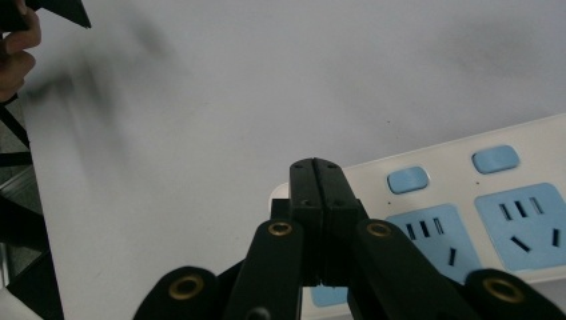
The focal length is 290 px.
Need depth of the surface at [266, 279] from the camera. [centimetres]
About 5.4 cm.
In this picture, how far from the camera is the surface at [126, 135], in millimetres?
About 254 mm.
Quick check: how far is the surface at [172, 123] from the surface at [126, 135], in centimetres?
About 4.7 cm.
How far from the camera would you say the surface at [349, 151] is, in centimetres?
About 19.2 cm.
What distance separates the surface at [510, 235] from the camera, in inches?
About 5.0 in.
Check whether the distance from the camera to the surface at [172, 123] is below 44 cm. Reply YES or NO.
YES.
